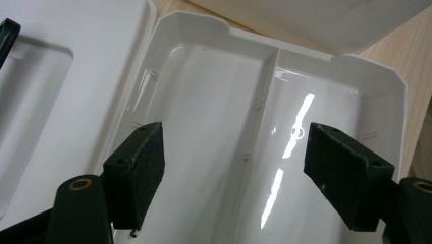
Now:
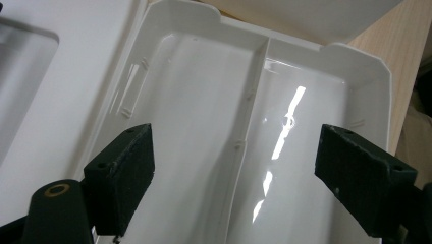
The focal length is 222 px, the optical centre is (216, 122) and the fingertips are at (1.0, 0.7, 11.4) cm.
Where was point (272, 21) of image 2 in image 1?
[282, 31]
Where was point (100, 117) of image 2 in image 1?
[116, 120]
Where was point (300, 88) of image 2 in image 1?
[310, 97]
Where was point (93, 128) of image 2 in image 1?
[110, 129]
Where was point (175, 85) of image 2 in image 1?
[185, 94]
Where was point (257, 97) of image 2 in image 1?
[267, 104]
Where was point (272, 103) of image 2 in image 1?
[281, 112]
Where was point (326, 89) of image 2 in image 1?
[337, 98]
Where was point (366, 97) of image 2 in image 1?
[379, 107]
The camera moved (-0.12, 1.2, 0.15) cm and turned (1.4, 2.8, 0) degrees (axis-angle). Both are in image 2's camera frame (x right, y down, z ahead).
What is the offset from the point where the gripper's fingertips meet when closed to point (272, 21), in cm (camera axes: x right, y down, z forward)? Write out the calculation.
Match in image 1: (282, 31)
Lens distortion: small
Corrected for the turn = (282, 31) rotated by (-1.4, -2.8, 0) degrees = (270, 38)
Disparity in y = 38 - 21 = 17 px
Pixels from centre = 38 - 122 = -84 px
Depth = (focal length * move down - pixels from centre * move ahead) / disparity = (222 * 1.2 - (-84) * 0.15) / 17 = (266.4 - (-12.6)) / 17 = 279 / 17 = 16.4 cm
Right of the camera = (x - centre x) * depth / focal length = (272 - 216) * 16.4 / 222 = 4.1 cm
Down from the camera = (y - centre y) * depth / focal length = (21 - 122) * 16.4 / 222 = -7.5 cm
From the fingertips = (right, down, depth) - fingertips = (4.1, -7.5, 16.4) - (1.0, 0.7, 11.4) = (3.1, -8.2, 5.0) cm
Would the fingertips close on that exact spot? no
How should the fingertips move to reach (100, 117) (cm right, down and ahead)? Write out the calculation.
Match in image 1: (116, 120)
Lens distortion: small
Corrected for the turn = (116, 120) rotated by (-1.4, -2.8, 0) degrees = (103, 125)
Disparity in y = 125 - 117 = 8 px, too small to triangulate
Depth: about 13.2 cm
Right of the camera = (x - centre x) * depth / focal length = (100 - 216) * 13.2 / 222 = -6.9 cm
Down from the camera = (y - centre y) * depth / focal length = (117 - 122) * 13.2 / 222 = -0.3 cm
From the fingertips = (right, down, depth) - fingertips = (-6.9, -0.3, 13.2) - (1.0, 0.7, 11.4) = (-7.9, -1.0, 1.8) cm
Would the fingertips close on that exact spot? no
